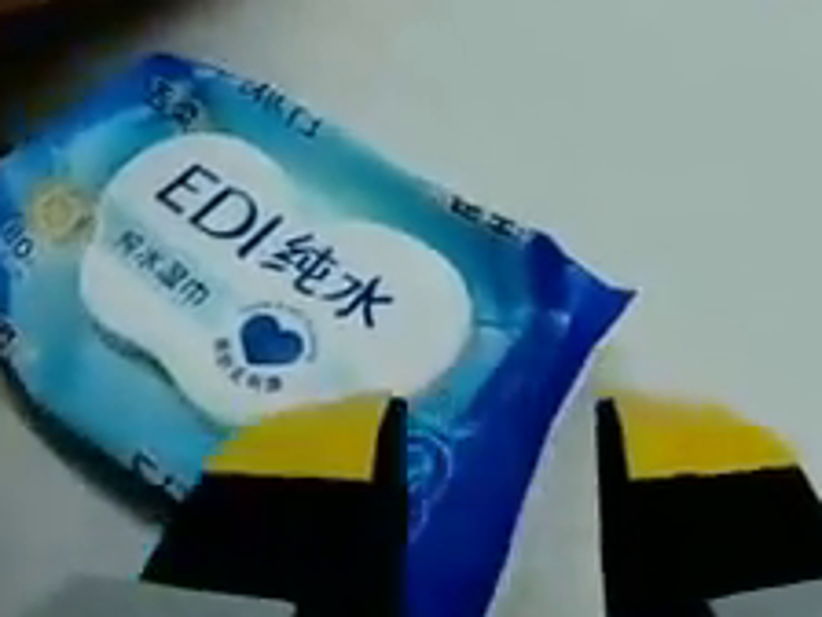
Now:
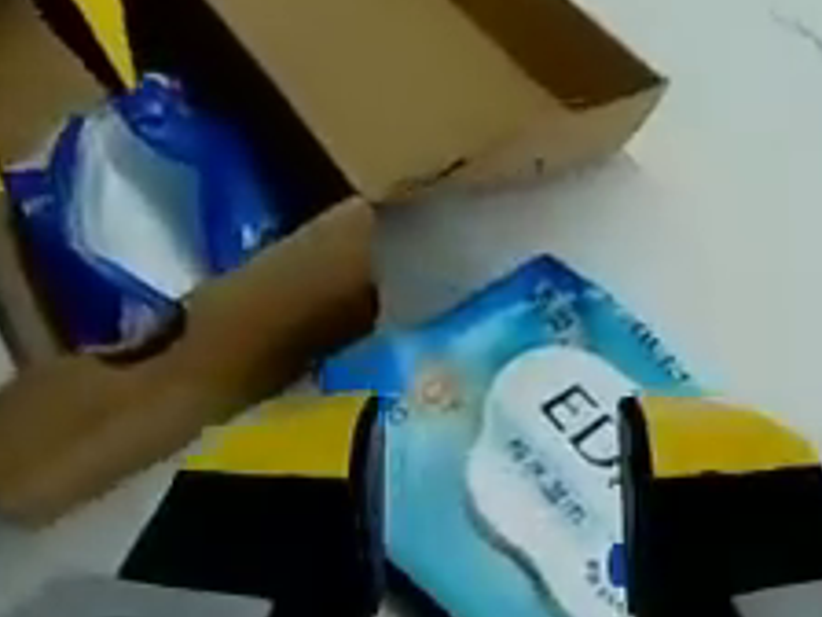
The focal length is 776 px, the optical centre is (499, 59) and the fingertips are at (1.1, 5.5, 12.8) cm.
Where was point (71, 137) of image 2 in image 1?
out of view
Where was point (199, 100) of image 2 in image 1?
out of view
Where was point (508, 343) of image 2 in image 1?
[125, 146]
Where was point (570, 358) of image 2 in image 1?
[194, 143]
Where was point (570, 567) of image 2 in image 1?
[196, 352]
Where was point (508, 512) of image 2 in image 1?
[126, 310]
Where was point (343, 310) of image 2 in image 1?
out of view
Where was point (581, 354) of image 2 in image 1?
[207, 137]
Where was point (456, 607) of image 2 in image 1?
[98, 434]
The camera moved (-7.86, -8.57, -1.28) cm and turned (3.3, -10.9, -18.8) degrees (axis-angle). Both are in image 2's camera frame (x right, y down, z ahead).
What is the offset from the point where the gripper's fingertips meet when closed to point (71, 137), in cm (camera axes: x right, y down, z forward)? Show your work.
Same point in image 1: out of view, so can't triangulate
Depth ≈ 25.9 cm
Right of the camera ≈ -16.1 cm
Down from the camera ≈ 2.9 cm
From the fingertips = (right, down, depth) - fingertips = (-16.1, 2.9, 25.9) - (1.1, 5.5, 12.8) = (-17.2, -2.6, 13.1) cm
Between the fingers? no
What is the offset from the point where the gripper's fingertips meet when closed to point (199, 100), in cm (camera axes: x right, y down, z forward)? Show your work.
Same point in image 1: out of view, so can't triangulate
Depth ≈ 29.1 cm
Right of the camera ≈ -11.9 cm
Down from the camera ≈ 1.6 cm
From the fingertips = (right, down, depth) - fingertips = (-11.9, 1.6, 29.1) - (1.1, 5.5, 12.8) = (-13.0, -3.9, 16.3) cm
Between the fingers? no
